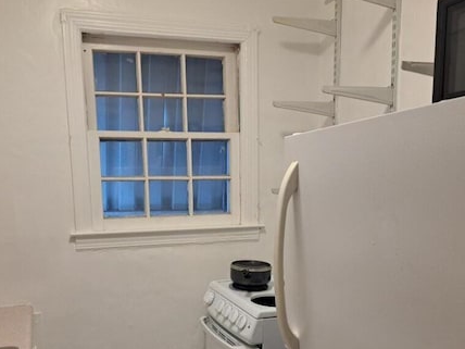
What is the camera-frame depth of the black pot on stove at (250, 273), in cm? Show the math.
Edges: (229, 274), (271, 274)
Real size across the view ≈ 19.2 cm
Size in the image = 271 - 229 = 42 px
Focal length ≈ 420 px
Distance from the camera = focal length * real size / size in the image = 420 * 19.2 / 42 = 192.0 cm
